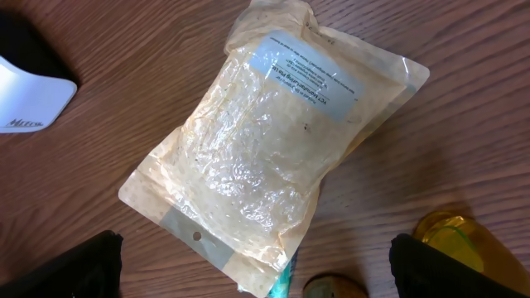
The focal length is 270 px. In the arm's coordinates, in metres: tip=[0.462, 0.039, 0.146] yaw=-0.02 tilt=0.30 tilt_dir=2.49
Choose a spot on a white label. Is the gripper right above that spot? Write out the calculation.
White label: at (291, 63)
Where the gripper would land: (299, 158)
Error right in the image ~ -0.008 m
Error up in the image ~ 0.068 m
Image right, in the arm's axes = (cos(yaw), sin(yaw)) = (cos(-0.02), sin(-0.02)) = (1.000, -0.020)
Image up, in the arm's axes = (-sin(yaw), cos(yaw)) = (0.020, 1.000)
Move = error right * image right + error up * image up = -0.008 * (1.000, -0.020) + 0.068 * (0.020, 1.000) = (-0.007, 0.068) m
Goal = tip + move = (0.462, 0.039) + (-0.007, 0.068) = (0.455, 0.107) m
Length of the move = sqrt((-0.007)**2 + 0.068**2) = 0.068 m
Lined up (within 0.02 m)? 0.068 >= 0.02, so no
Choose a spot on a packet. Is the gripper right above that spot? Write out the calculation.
Packet: at (310, 87)
Where the gripper would land: (299, 158)
Error right in the image ~ 0.005 m
Error up in the image ~ 0.052 m
Image right, in the arm's axes = (cos(yaw), sin(yaw)) = (cos(-0.02), sin(-0.02)) = (1.000, -0.020)
Image up, in the arm's axes = (-sin(yaw), cos(yaw)) = (0.020, 1.000)
Move = error right * image right + error up * image up = 0.005 * (1.000, -0.020) + 0.052 * (0.020, 1.000) = (0.006, 0.052) m
Goal = tip + move = (0.462, 0.039) + (0.006, 0.052) = (0.468, 0.091) m
Length of the move = sqrt(0.006**2 + 0.052**2) = 0.052 m
Lined up (within 0.02 m)? 0.052 >= 0.02, so no
